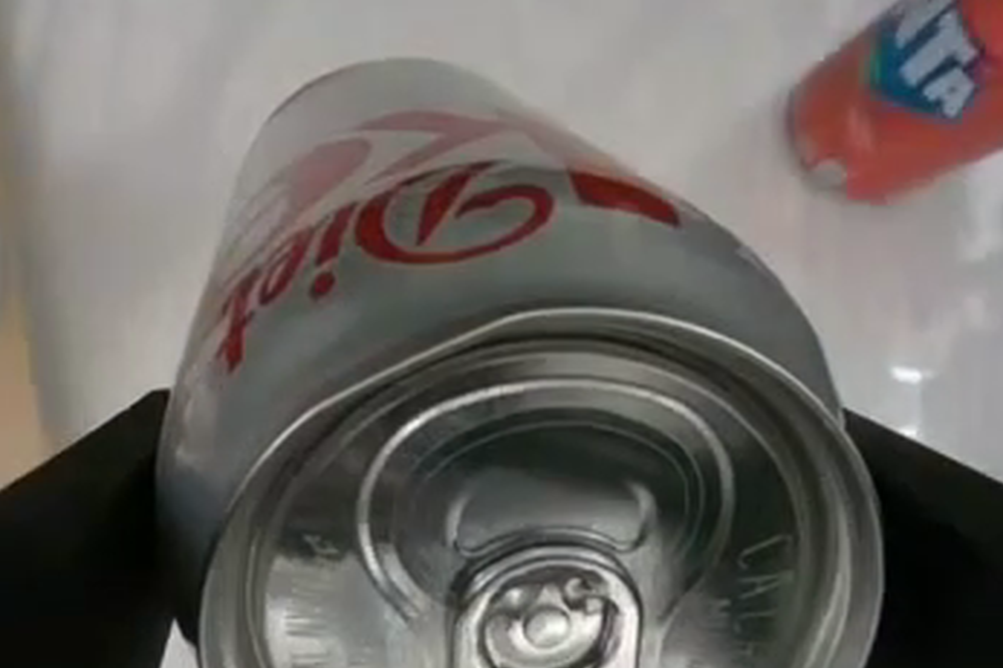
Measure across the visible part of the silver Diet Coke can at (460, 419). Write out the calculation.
Actual size ≈ 5.8 cm
Opposite edges: (166, 419), (842, 419)
Size in the image = 842 - 166 = 676 px
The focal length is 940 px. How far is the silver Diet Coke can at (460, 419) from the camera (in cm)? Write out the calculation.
Distance from the camera = focal length * actual size / size in the image = 940 * 5.8 / 676 = 8.1 cm
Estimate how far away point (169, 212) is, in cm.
35.4
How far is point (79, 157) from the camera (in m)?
0.35
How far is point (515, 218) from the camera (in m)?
0.08
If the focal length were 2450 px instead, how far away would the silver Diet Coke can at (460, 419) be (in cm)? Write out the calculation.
Distance from the camera = focal length * actual size / size in the image = 2450 * 5.8 / 676 = 21.0 cm
